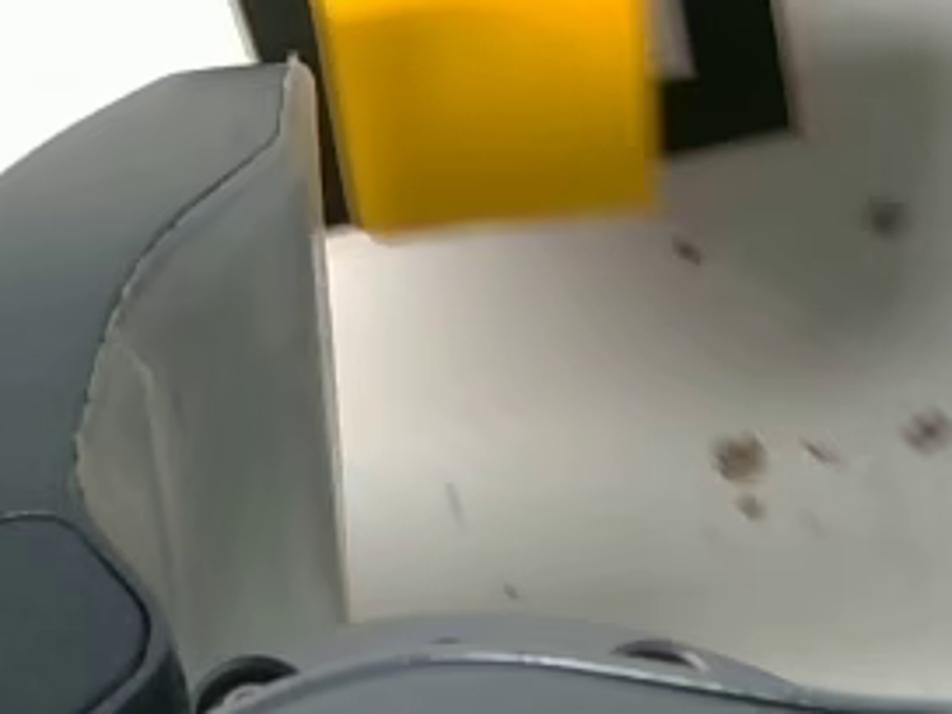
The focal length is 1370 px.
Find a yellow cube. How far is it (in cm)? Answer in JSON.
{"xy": [484, 33], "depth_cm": 17.1}
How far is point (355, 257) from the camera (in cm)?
28.5
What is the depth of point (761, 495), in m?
0.30
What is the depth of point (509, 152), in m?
0.18
